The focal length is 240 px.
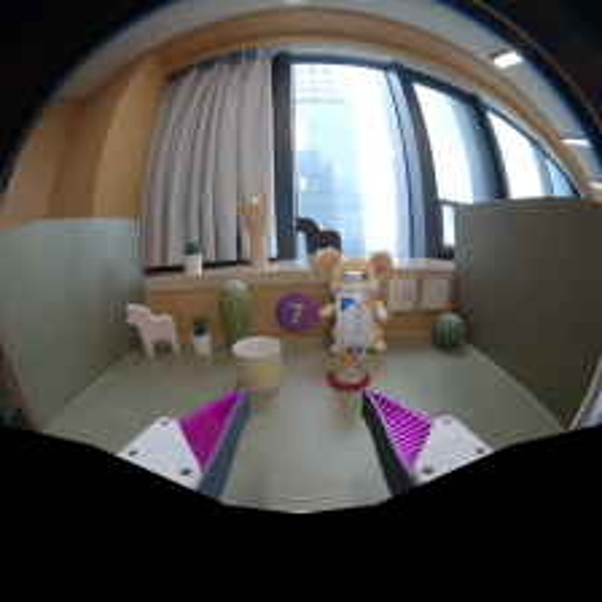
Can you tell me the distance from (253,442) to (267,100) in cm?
129.5

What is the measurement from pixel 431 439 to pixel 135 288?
0.781 meters

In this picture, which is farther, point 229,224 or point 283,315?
point 229,224

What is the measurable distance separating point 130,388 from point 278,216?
3.121 ft

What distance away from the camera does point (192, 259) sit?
0.631m

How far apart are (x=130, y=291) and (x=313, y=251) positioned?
574 millimetres

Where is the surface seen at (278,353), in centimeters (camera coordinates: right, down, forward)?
(-4.3, 9.7, 42.0)

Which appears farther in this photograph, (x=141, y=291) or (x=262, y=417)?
(x=141, y=291)

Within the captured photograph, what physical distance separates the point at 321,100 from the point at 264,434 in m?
1.601

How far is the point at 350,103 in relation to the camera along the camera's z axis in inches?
40.84

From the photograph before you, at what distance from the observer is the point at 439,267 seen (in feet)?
2.021

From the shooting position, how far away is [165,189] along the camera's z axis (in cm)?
80.1

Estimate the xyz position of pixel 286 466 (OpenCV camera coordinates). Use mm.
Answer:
(-20, 218, 251)

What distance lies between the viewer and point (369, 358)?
1.764 feet

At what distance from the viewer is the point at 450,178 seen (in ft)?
3.640

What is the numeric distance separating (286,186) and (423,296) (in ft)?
2.641

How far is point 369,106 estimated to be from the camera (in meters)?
1.042

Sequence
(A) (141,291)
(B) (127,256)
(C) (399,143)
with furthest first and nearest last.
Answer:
1. (C) (399,143)
2. (A) (141,291)
3. (B) (127,256)

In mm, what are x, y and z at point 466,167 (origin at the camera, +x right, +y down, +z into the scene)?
(1118, -898, 1088)

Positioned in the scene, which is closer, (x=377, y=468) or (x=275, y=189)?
(x=377, y=468)

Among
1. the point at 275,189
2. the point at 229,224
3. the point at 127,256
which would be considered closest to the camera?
the point at 127,256

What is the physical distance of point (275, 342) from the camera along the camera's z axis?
45.9cm

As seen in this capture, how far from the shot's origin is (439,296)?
2.063 feet
